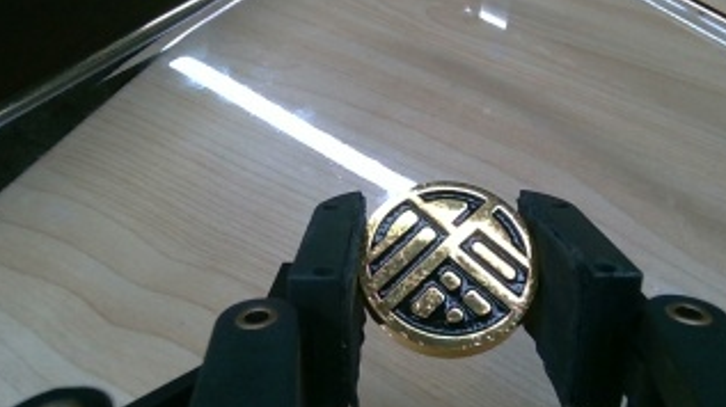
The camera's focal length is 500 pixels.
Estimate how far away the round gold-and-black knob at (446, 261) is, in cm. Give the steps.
Real size ≈ 3.1 cm
Endpoints: (440, 184), (455, 355)
Size in pixels = sqrt((455 - 440)^2 + (355 - 184)^2) = 172 px
Distance from the camera = focal length * real size / size in pixels = 500 * 3.1 / 172 = 9.0 cm
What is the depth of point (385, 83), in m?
0.217
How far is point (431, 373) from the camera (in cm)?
15.1
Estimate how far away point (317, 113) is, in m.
0.210
